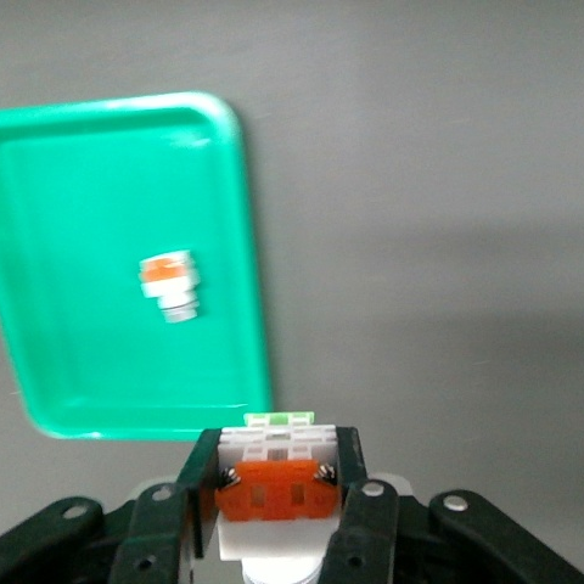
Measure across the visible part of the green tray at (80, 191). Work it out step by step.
Real size ≈ 33.2 cm
Opposite edges: (90, 102), (127, 439)
Size in pixels = √((127 - 90)² + (439 - 102)²) = 339 px
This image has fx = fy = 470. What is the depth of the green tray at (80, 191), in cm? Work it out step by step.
Depth = focal length × real size / size in pixels = 470 × 33.2 / 339 = 46.0 cm
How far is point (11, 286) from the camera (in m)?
0.464
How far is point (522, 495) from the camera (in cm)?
49.6
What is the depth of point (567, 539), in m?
0.508
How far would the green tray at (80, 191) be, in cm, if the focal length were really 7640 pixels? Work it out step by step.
Depth = focal length × real size / size in pixels = 7640 × 33.2 / 339 = 748.2 cm
